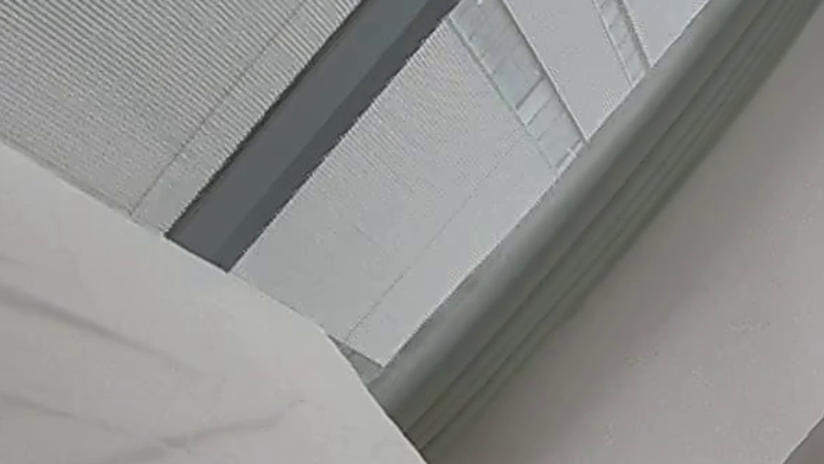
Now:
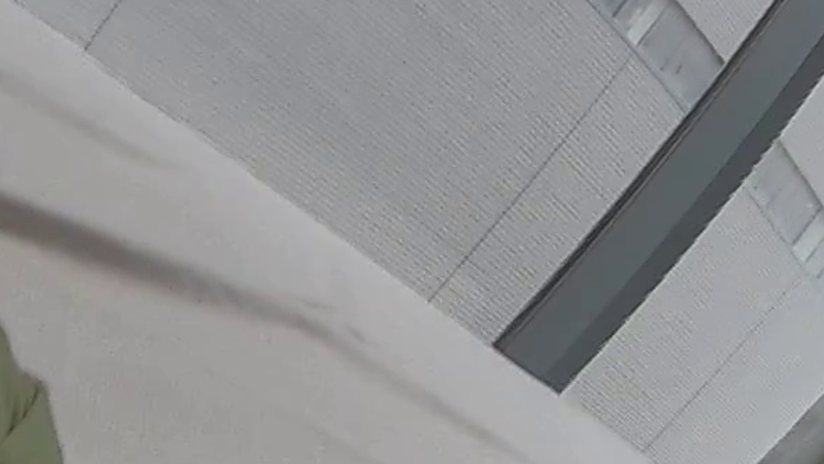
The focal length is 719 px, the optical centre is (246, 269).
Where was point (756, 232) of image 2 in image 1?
[411, 125]
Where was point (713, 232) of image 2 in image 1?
[368, 125]
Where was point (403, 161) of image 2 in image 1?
[71, 67]
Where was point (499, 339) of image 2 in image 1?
[175, 223]
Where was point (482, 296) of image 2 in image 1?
[156, 186]
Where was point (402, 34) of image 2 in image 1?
out of view
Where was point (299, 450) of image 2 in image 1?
out of view
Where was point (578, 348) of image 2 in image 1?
[244, 230]
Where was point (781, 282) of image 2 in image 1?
[437, 168]
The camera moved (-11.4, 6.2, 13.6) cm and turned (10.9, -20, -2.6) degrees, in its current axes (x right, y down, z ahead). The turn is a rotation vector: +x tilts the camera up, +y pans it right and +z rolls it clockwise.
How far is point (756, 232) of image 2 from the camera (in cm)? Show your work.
In image 1: (411, 125)
Lens distortion: too large to triangulate
Estimated depth ≈ 124.9 cm
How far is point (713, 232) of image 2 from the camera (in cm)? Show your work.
In image 1: (368, 125)
Lens distortion: too large to triangulate
Estimated depth ≈ 123.4 cm
